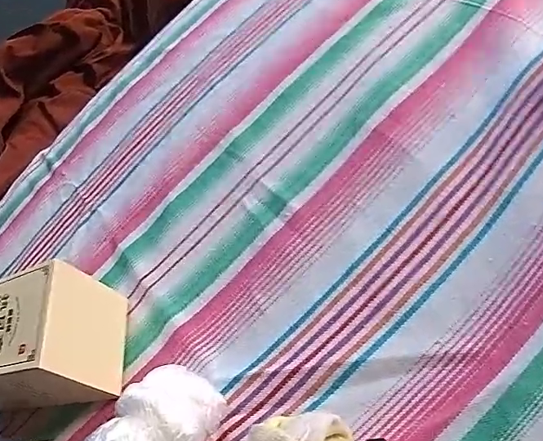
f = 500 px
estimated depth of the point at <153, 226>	25.8 centimetres
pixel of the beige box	<35, 340>
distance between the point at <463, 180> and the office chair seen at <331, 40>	office chair not visible
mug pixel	no mug in view
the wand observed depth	not in view
